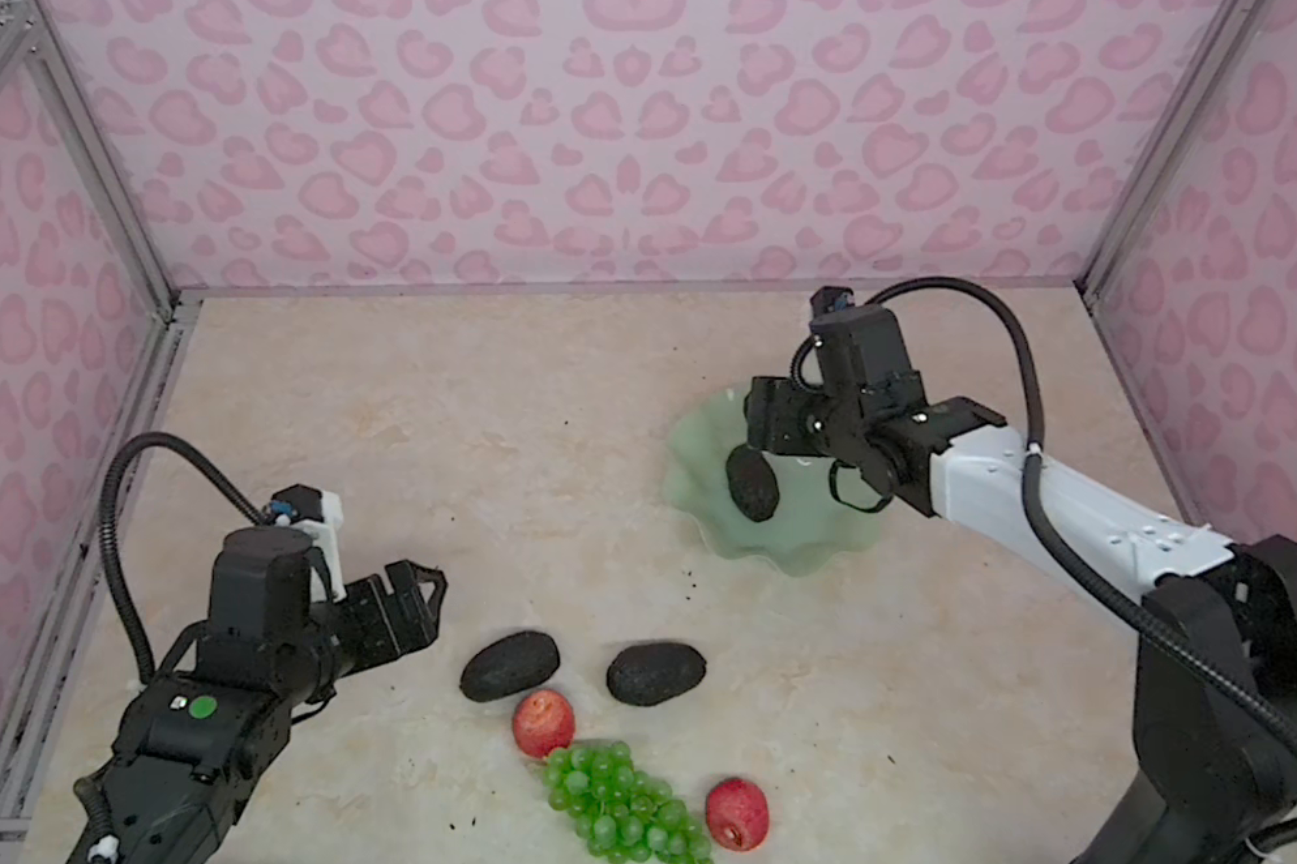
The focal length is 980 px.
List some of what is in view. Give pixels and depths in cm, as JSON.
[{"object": "green grape bunch", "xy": [625, 816], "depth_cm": 79.4}]
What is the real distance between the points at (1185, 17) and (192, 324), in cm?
115.6
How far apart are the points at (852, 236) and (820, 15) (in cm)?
31.0
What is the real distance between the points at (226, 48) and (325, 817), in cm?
75.4
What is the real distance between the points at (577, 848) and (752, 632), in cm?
26.0
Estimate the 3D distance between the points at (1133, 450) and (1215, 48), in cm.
42.4
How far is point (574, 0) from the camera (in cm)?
98.3
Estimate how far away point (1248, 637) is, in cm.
52.8
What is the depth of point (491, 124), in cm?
108.7
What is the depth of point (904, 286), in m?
0.797
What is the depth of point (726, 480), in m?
1.035
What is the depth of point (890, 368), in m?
0.719
